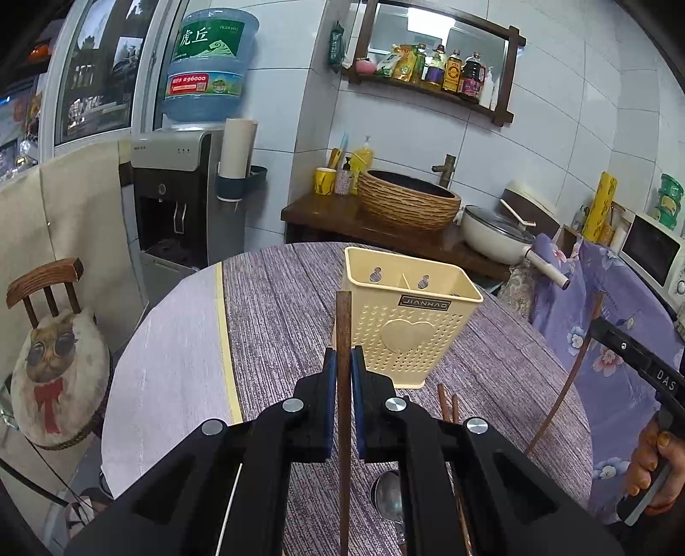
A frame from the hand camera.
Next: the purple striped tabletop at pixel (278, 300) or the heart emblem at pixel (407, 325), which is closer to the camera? The heart emblem.
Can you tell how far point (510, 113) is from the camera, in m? 0.79 m.
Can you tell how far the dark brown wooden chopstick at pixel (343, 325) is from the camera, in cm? 12 cm.
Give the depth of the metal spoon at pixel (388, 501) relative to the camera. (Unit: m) 0.18 m.
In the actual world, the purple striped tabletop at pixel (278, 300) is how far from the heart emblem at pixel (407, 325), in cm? 24 cm.
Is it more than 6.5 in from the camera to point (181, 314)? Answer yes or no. Yes.
